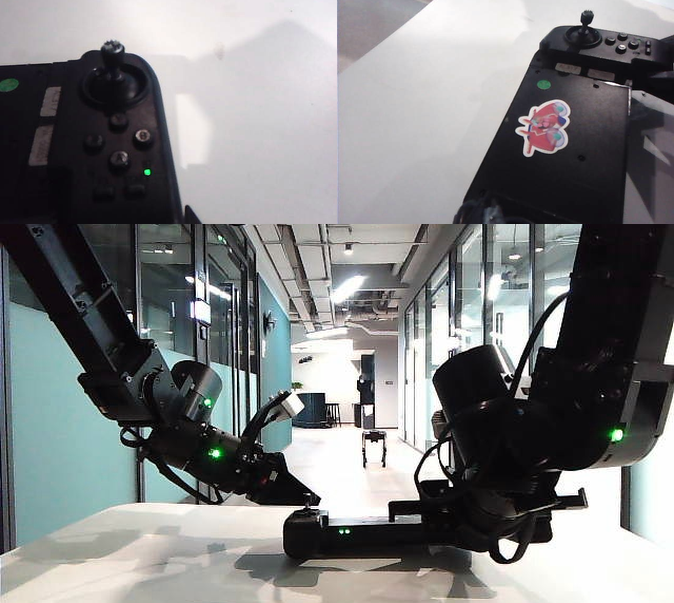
Operator: In the direction the gripper is pointing, how far off is the thumbstick near 113,54? I need it in centimeters. No need to be exact.
Robot: ~4 centimeters
Operator: need to line up on the thumbstick near 113,54, how much each way
I need it in centimeters. No need to be exact.
Robot: Left 1 centimeter, up 4 centimeters
